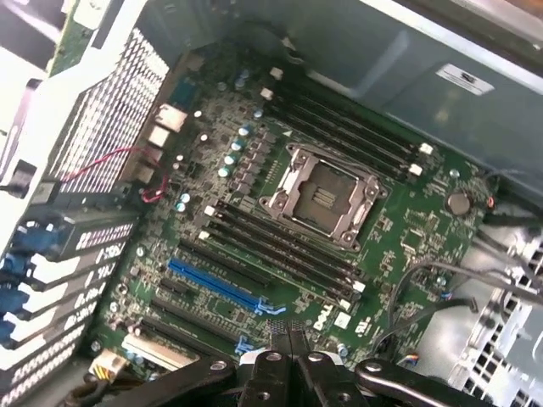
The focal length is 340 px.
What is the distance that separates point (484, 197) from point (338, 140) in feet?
0.482

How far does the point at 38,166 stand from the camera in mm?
159

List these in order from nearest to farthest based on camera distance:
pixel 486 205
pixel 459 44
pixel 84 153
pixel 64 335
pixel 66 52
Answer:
pixel 459 44, pixel 84 153, pixel 66 52, pixel 64 335, pixel 486 205

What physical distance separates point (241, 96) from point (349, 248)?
0.565 feet

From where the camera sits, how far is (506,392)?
0.282m

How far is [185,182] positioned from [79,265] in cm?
11.3

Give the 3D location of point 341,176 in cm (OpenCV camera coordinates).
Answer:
(6.5, -2.8, 30.6)

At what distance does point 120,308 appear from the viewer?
0.313 meters

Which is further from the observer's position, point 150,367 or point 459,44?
point 150,367

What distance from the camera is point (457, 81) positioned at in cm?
20.3

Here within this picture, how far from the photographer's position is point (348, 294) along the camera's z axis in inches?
11.74

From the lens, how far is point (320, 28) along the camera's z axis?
223mm

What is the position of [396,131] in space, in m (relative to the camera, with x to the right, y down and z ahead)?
(0.116, -0.070, 0.306)

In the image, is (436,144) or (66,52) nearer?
(66,52)

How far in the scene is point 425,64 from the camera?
202 millimetres

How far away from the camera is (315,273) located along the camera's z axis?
30.8 centimetres

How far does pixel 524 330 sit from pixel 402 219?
122 mm

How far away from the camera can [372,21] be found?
7.40 inches

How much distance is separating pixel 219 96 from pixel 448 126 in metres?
0.198

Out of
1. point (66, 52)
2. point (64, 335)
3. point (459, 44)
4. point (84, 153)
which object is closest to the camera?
point (459, 44)

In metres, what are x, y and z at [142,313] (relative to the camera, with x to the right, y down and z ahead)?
(-0.121, 0.100, 0.313)

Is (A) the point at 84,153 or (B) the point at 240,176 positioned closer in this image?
(A) the point at 84,153

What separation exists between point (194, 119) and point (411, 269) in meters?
0.237
